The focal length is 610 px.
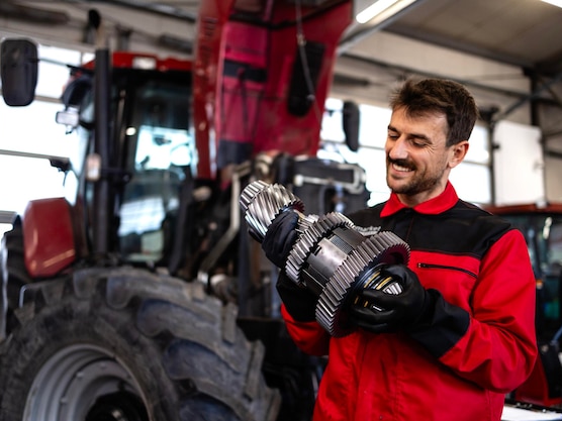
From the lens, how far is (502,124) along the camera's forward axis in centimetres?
869

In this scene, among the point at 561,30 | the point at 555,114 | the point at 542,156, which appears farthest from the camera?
the point at 542,156

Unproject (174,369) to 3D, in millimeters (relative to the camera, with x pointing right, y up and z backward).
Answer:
(-361, -537, -2077)

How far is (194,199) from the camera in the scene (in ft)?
12.0

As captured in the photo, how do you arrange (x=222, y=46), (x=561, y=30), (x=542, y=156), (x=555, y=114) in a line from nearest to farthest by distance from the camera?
(x=561, y=30), (x=222, y=46), (x=555, y=114), (x=542, y=156)

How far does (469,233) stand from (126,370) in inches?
53.0

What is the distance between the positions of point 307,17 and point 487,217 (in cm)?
221

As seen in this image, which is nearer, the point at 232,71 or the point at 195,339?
the point at 195,339

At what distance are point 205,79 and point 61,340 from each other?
5.60 ft

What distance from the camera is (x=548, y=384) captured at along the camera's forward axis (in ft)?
11.4

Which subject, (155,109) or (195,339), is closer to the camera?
(195,339)

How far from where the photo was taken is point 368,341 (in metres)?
1.50

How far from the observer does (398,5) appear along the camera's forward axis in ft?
10.2

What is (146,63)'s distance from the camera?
3674mm

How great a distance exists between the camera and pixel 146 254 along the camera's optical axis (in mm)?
3693

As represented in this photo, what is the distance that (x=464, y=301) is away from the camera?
143cm

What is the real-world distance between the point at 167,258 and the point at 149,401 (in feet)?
5.22

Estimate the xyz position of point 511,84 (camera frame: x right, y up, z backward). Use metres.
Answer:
(1.44, 0.79, -3.80)

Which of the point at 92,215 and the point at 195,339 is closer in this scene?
the point at 195,339

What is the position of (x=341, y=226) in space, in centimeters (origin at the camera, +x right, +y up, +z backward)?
(14, -4, -142)

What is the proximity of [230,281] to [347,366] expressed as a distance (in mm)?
1793

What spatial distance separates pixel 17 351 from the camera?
8.14ft

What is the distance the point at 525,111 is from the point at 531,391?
12.8 feet
